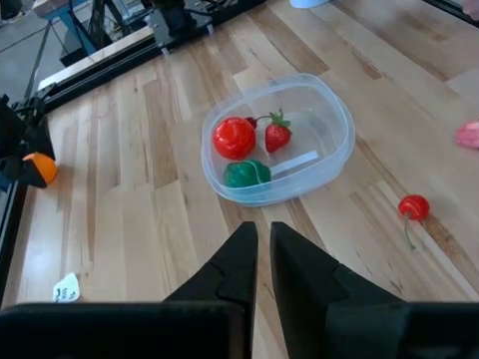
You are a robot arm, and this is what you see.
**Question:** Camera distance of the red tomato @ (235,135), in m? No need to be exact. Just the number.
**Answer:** 0.40

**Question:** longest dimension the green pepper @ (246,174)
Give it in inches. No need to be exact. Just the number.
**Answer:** 2

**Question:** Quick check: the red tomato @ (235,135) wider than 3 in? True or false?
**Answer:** False

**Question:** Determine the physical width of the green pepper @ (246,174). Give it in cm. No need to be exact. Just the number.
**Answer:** 3

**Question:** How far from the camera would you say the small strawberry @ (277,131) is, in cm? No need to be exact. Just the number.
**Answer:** 40

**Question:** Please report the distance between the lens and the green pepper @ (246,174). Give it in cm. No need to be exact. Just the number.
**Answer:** 36

